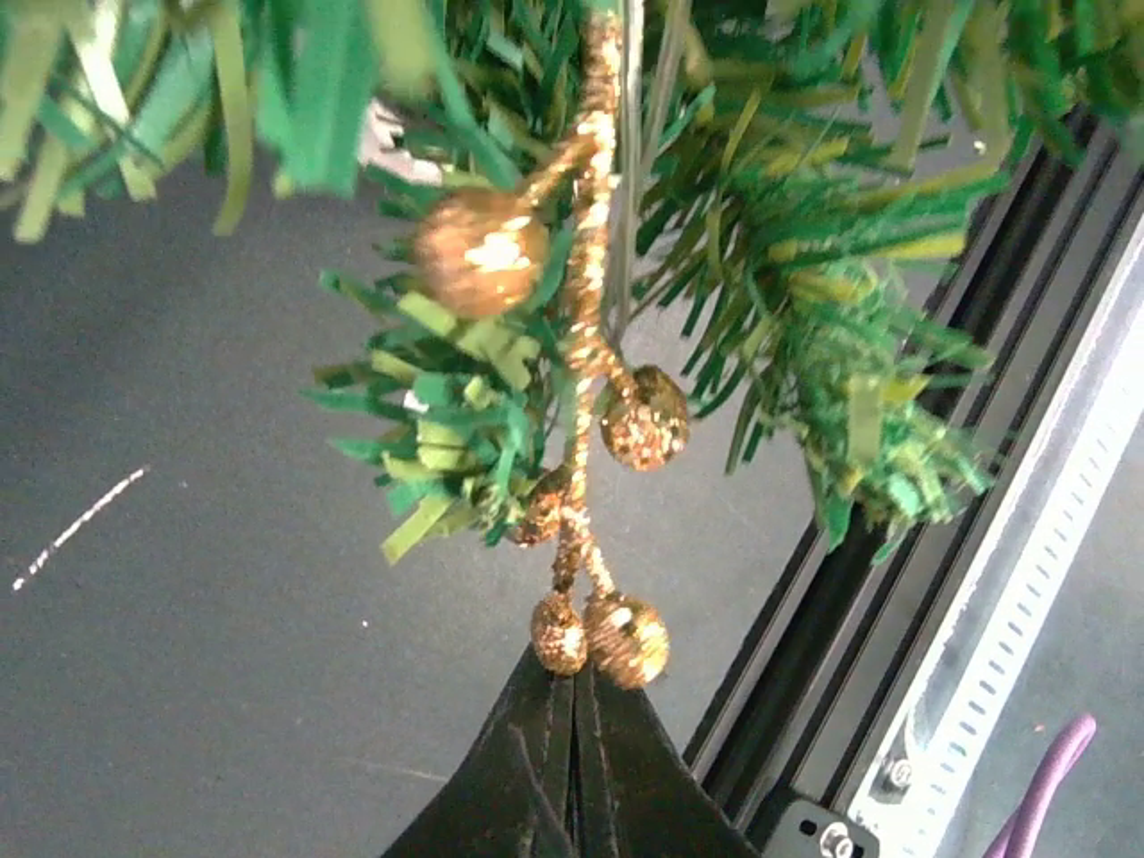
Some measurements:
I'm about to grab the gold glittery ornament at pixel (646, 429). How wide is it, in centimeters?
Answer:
1.1 cm
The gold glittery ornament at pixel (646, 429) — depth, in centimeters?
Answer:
7.9 cm
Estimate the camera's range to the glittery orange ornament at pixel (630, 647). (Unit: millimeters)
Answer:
80 mm
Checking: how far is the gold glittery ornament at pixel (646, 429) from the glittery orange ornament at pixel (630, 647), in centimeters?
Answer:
2.5 cm
